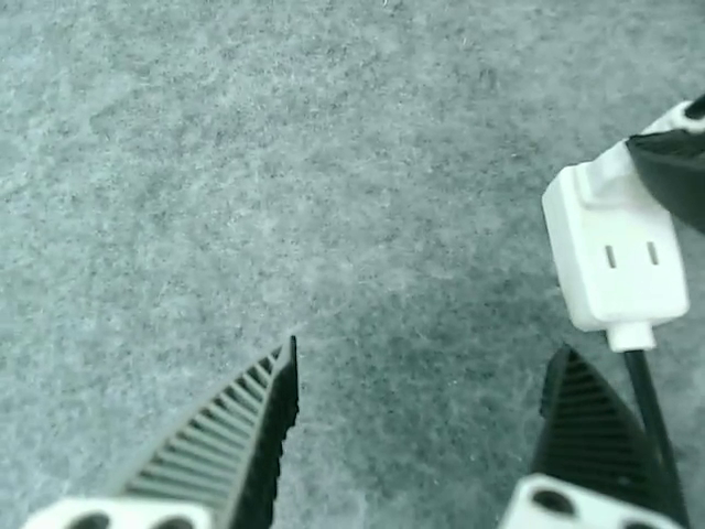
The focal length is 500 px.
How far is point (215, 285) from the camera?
5.48 inches

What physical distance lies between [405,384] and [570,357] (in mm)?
43

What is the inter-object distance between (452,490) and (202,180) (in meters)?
0.107

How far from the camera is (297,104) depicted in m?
0.144

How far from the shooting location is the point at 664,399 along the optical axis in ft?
0.431

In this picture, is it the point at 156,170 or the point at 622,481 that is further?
the point at 156,170

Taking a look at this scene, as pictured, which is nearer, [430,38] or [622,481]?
[622,481]

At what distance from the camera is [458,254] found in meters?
0.137

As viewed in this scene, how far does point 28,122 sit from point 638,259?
172 millimetres

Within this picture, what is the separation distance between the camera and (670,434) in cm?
13.0

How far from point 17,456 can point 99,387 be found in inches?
1.19

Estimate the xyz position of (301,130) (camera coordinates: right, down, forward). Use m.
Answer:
(-0.012, -0.037, 0.143)

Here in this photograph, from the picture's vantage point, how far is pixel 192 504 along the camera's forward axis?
0.071 m

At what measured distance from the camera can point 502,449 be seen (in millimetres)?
130

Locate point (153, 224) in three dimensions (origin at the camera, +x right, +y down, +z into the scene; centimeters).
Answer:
(-5.3, -1.0, 14.2)

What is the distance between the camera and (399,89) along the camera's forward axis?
0.143m

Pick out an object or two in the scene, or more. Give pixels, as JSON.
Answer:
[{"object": "socket", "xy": [611, 259]}]
